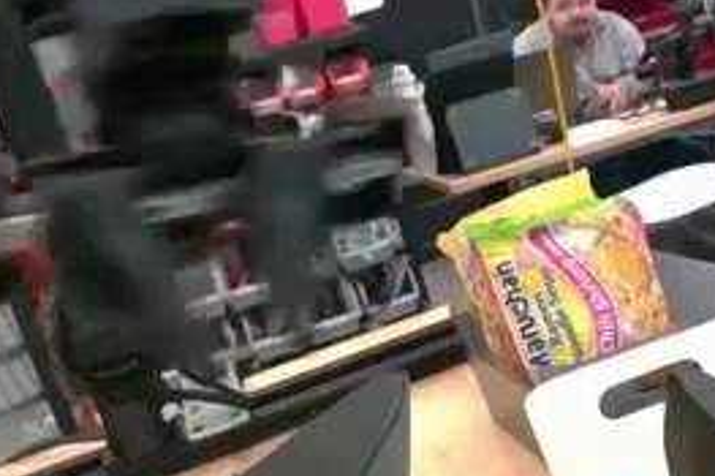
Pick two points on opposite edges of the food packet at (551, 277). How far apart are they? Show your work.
Actual span: about 12.5 cm
Edge pixels: (473, 307), (649, 242)
Apparent span = sqrt((649 - 473)^2 + (307 - 242)^2) = 188 px
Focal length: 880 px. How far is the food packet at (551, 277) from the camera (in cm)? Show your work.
Depth = focal length * actual span / apparent span = 880 * 12.5 / 188 = 58.5 cm
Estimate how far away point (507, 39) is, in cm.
241.4
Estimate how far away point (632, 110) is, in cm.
264.0
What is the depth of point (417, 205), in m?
2.411
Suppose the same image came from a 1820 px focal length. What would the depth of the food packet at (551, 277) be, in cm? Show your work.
Depth = focal length * actual span / apparent span = 1820 * 12.5 / 188 = 121.0 cm
